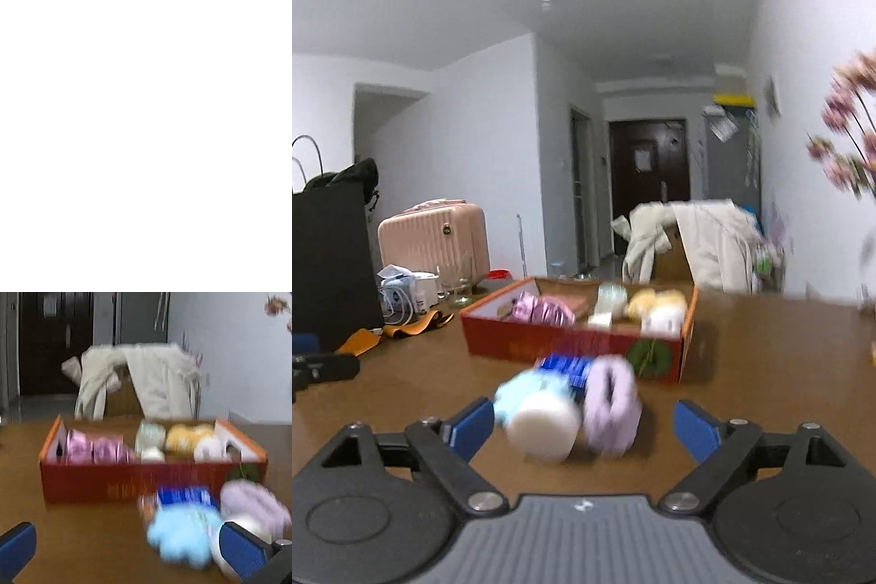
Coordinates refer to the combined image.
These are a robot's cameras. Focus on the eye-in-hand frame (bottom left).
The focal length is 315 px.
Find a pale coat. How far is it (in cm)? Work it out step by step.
Pixel: (143, 378)
Endpoints: (72, 381), (200, 381)
Apparent span = 200 - 72 = 128 px
True span ≈ 57.5 cm
Distance from the camera = focal length * true span / apparent span = 315 * 57.5 / 128 = 141.5 cm
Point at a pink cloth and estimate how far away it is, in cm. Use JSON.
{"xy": [96, 447], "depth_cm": 51.3}
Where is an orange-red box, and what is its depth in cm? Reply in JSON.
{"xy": [130, 486], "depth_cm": 42.5}
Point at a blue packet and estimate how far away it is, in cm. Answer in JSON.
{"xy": [185, 496], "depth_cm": 41.4}
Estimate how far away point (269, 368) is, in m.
1.350
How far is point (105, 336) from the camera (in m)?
4.659
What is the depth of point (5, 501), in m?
0.431
